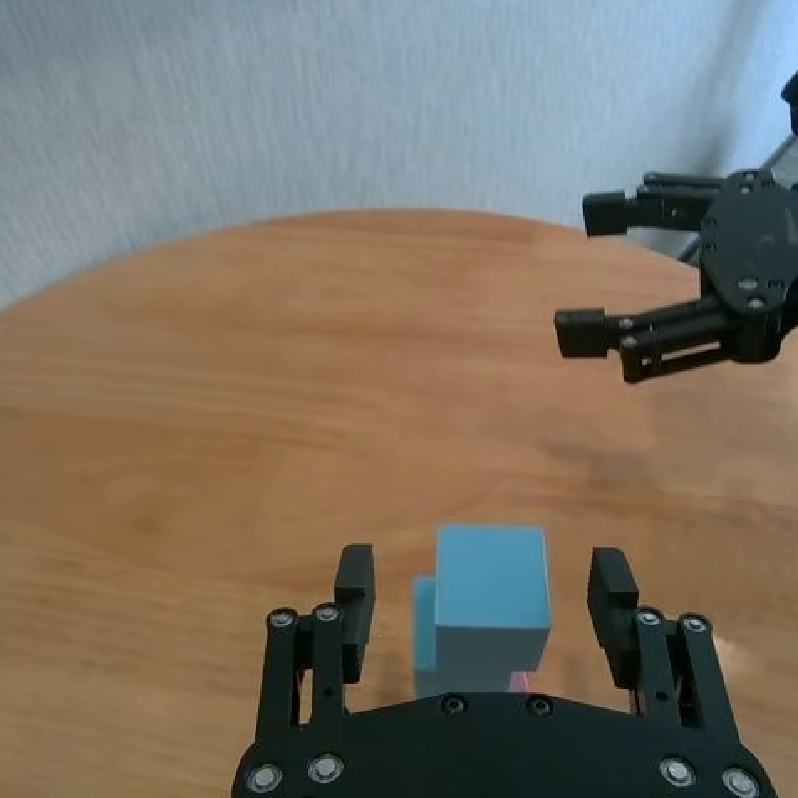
Grasp planning: width of the light blue building block at (492, 589)? [cm]

2.8

distance camera the light blue building block at (492, 589)
[cm]

16.5

